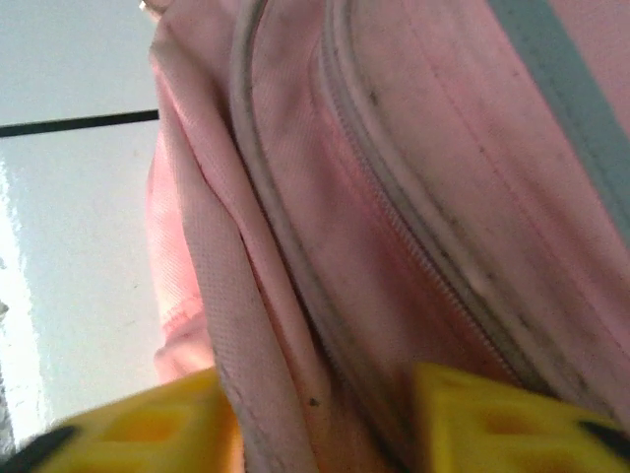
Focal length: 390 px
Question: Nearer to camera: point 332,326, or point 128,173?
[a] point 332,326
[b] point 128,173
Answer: [a]

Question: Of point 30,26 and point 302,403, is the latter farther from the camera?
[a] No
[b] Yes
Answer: [a]

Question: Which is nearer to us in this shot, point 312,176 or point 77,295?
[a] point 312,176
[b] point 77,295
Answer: [a]

